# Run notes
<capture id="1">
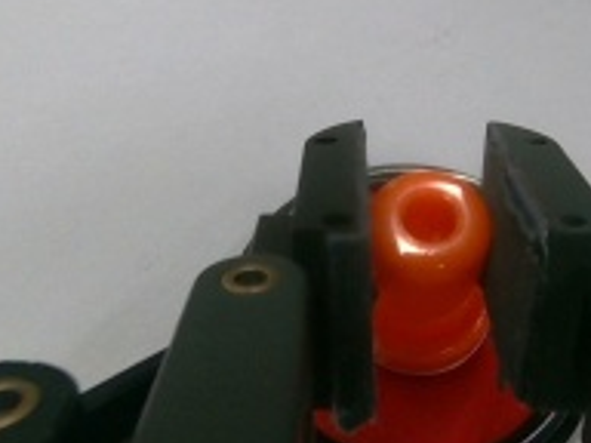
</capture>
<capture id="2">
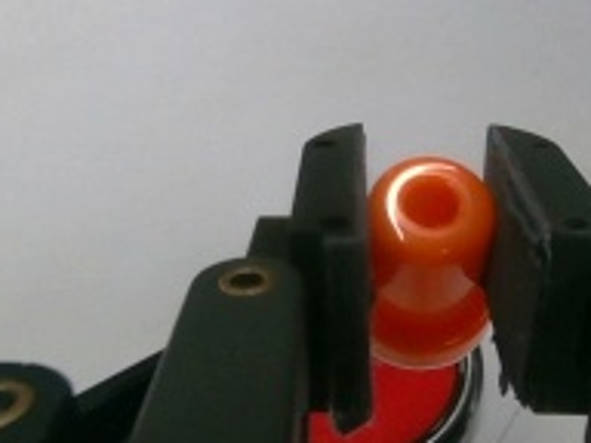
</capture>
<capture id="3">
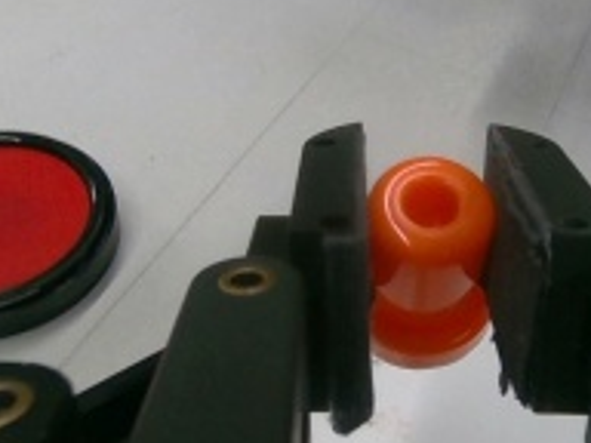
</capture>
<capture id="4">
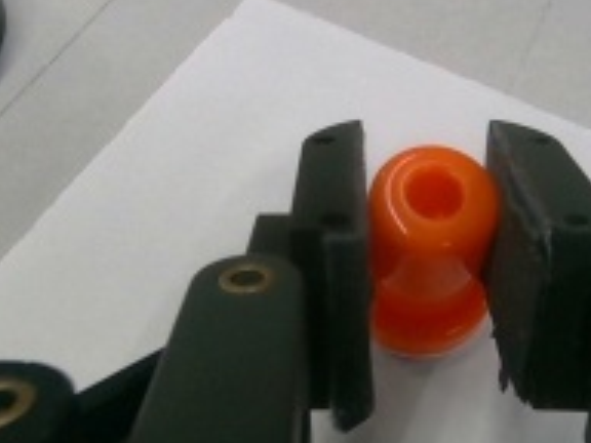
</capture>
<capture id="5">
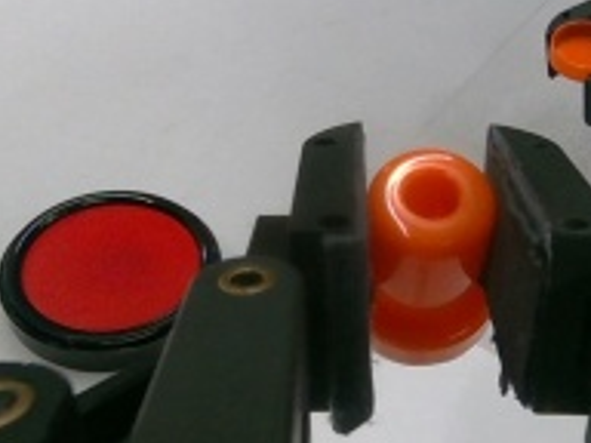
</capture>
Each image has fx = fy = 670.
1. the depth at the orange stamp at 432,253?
About 0.093 m
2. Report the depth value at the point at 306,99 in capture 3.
About 0.259 m
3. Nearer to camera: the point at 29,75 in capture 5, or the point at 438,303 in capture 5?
The point at 438,303 in capture 5
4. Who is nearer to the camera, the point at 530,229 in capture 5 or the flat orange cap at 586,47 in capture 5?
The point at 530,229 in capture 5
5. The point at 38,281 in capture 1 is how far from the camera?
About 0.142 m
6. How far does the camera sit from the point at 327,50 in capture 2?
About 0.272 m
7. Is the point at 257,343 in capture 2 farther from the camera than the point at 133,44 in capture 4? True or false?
False
